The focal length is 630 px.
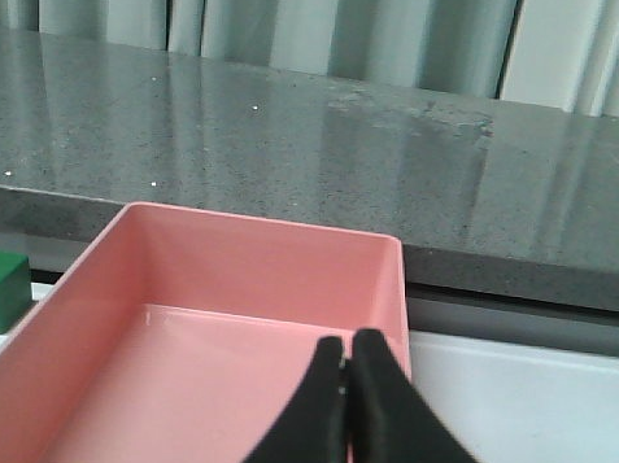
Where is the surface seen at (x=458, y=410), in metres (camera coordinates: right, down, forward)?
(0.121, 0.145, 0.516)

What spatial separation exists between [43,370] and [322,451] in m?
0.39

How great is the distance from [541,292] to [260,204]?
0.902 ft

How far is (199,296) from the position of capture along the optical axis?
595 mm

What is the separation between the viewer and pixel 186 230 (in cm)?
56.4

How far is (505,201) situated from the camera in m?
0.68

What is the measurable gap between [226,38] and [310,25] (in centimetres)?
15.7

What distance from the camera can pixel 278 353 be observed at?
0.56m

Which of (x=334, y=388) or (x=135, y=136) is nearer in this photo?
(x=334, y=388)

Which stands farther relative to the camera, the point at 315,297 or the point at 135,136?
the point at 135,136

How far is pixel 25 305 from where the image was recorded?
1.917 ft

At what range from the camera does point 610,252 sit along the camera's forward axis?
1.936 feet

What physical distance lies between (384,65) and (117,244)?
0.81m

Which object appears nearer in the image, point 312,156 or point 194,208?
point 194,208

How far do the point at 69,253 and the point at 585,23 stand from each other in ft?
2.98

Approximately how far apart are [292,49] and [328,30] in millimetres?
85

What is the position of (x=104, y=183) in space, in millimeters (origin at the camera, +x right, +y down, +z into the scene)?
(-193, -46, 617)

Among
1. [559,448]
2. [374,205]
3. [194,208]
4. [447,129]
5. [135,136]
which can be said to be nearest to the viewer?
[559,448]

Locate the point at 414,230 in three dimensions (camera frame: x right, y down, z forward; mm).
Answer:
(99, -1, 595)

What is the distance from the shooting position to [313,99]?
100.2 centimetres

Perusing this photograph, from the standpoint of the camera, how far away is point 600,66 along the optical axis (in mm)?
1079

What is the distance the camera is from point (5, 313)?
1.832 ft

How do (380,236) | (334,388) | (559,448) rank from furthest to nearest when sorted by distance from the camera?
(380,236), (559,448), (334,388)
